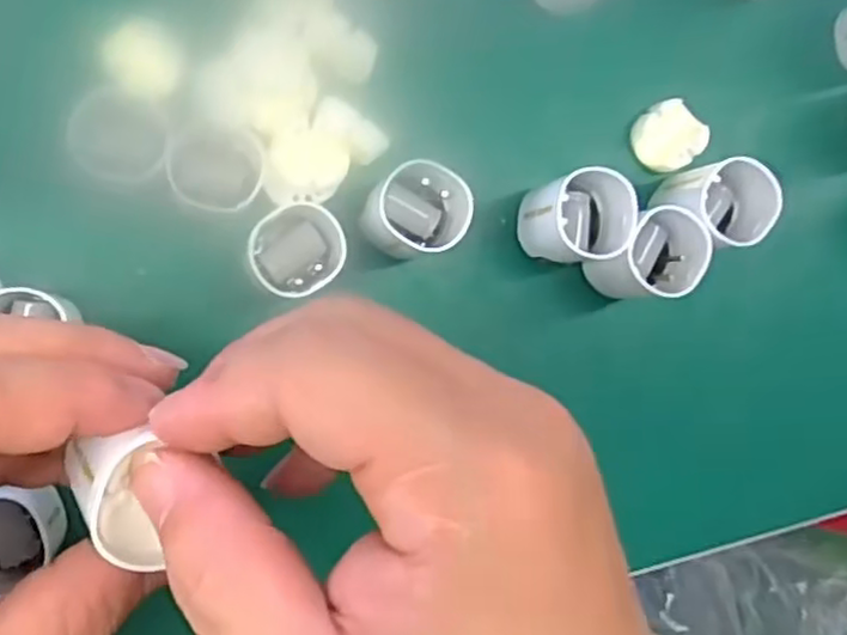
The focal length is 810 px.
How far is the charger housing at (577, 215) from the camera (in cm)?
28.6
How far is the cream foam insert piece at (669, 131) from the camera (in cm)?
30.9
